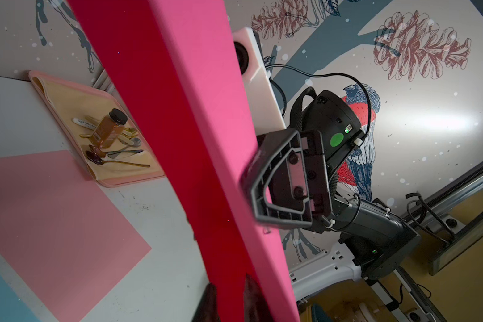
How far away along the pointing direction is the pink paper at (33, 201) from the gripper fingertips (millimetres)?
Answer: 243
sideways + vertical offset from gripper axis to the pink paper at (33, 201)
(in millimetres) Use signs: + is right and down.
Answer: [-348, 121]
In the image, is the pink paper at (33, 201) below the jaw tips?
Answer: no
